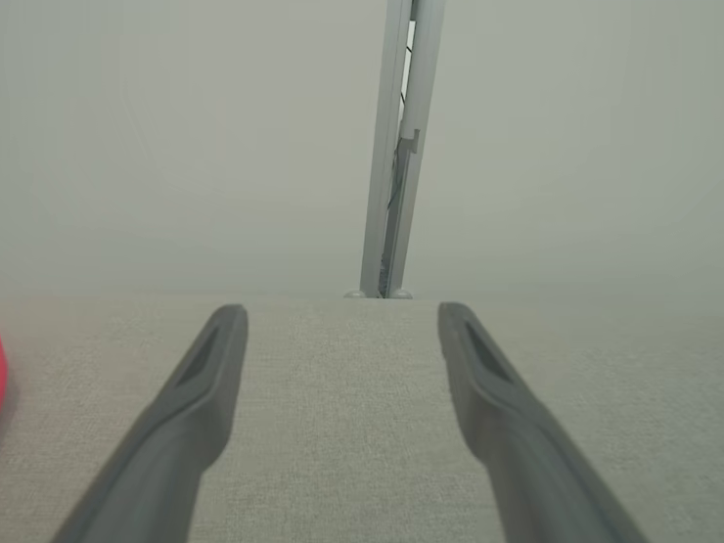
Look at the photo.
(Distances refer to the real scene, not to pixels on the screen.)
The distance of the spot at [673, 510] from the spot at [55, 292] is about 797 mm.
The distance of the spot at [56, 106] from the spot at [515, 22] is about 626 mm.
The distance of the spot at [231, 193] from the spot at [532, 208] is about 464 mm.
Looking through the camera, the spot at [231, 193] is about 701 mm away.
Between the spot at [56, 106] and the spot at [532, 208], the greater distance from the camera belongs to the spot at [532, 208].
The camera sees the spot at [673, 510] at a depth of 269 mm.
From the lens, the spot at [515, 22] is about 650 mm away.
